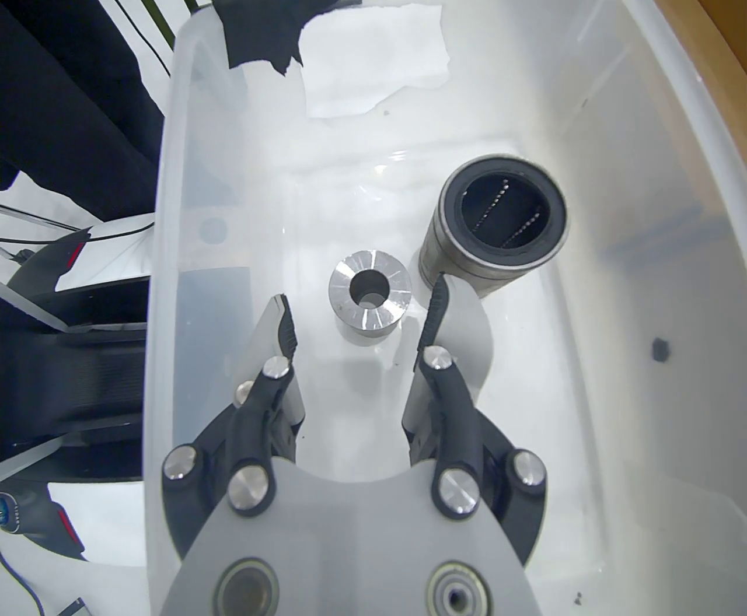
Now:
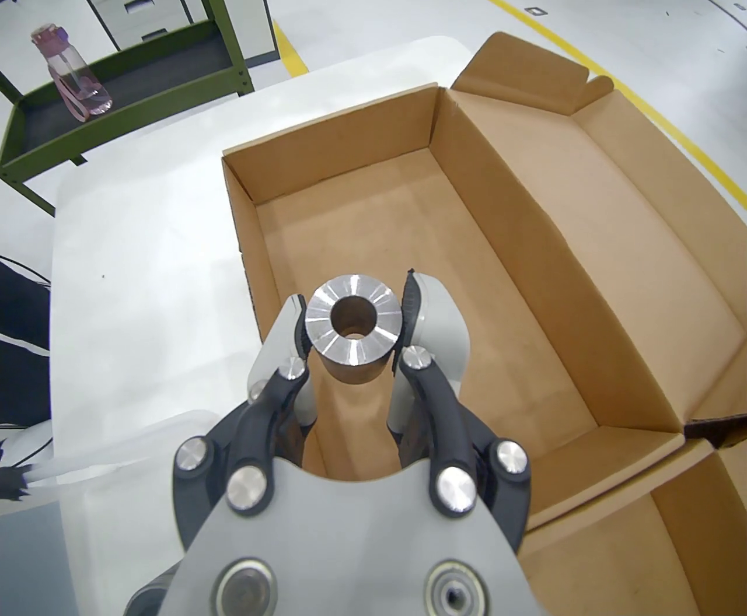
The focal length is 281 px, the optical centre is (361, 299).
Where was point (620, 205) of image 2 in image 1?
out of view
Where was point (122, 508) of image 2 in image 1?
[333, 191]
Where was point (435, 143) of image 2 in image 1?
out of view
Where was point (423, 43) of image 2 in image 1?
out of view
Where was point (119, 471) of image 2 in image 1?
[331, 156]
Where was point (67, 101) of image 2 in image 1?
out of view
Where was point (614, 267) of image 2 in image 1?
out of view
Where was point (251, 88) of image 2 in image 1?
out of view
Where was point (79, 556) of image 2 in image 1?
[271, 231]
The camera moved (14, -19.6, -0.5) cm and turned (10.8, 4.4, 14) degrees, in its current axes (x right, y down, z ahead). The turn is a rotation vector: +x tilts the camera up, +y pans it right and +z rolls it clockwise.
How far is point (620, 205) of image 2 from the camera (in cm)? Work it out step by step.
Same point in image 1: out of view, so can't triangulate
Estimated depth ≈ 23.6 cm
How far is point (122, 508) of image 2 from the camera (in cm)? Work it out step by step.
Same point in image 1: (333, 191)
Lens distortion: too large to triangulate
Estimated depth ≈ 21.0 cm
